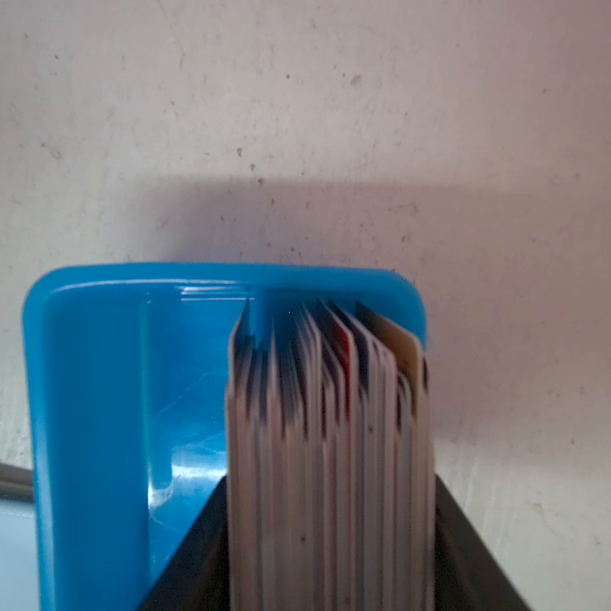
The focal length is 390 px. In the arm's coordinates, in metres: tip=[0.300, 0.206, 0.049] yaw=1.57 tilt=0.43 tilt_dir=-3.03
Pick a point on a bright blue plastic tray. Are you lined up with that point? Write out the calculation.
Bright blue plastic tray: pixel (125, 329)
Going straight down, the gripper lands at: (316, 498)
Error right in the picture ≈ -0.056 m
Error up in the picture ≈ 0.036 m
Picture right, in the arm's axes = (cos(yaw), sin(yaw)) = (cos(1.57), sin(1.57)) = (0.001, 1.000)
Picture up, in the arm's axes = (-sin(yaw), cos(yaw)) = (-1.000, 0.001)
Move = error right × picture right + error up × picture up = -0.056 × (0.001, 1.000) + 0.036 × (-1.000, 0.001) = (-0.036, -0.056) m
Goal = tip + move = (0.300, 0.206) + (-0.036, -0.056) = (0.264, 0.150) m
Length of the move = √((-0.036)² + (-0.056)²) = 0.067 m
Lined up (within 0.02 m)? 0.067 ≥ 0.02, so no
